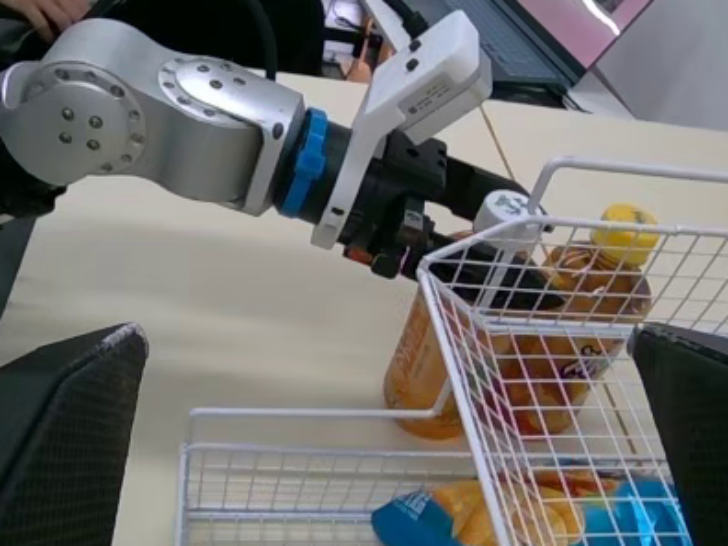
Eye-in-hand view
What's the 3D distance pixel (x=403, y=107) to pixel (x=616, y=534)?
About 18.4 cm
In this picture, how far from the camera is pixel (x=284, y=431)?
About 40.2 cm
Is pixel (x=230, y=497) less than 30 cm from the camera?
No
